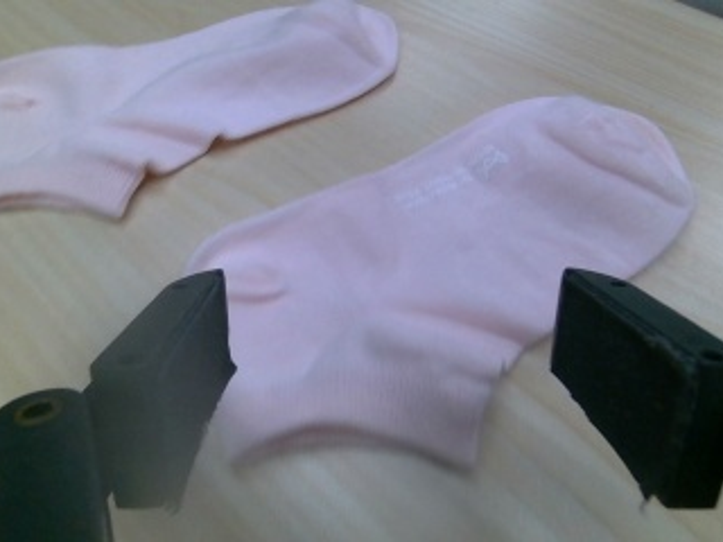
Q1. The spot at pixel (346, 479) from the spot at pixel (53, 222), distance? Measure in centimetres. Leave out the unit.
A1. 13.0

Q2. Which of the spot at pixel (471, 249) and the spot at pixel (346, 479) is the camera farther from?
A2. spot at pixel (471, 249)

Q3. I need to know if the spot at pixel (545, 310) is closer than 32 cm to the camera.
A3. yes

Q4. Estimate depth: the spot at pixel (349, 93). Measure in centimetres. Leave out the unit.
A4. 20.0

Q5. I want to know how far the spot at pixel (100, 154) is from the camera. Measure in centimetres. Leave out the unit.
A5. 17.3

Q6. Check whether the distance from the camera to the spot at pixel (57, 208) is below 30 cm.
A6. yes

Q7. What's the camera depth reading for the spot at pixel (53, 222)? Measure in centimetres. Leave out the unit.
A7. 16.5

Q8. I need the actual distance from the spot at pixel (57, 208) to the spot at pixel (471, 249), not the on-screen one. Measure in centimetres. Leave out the unit.
A8. 14.4

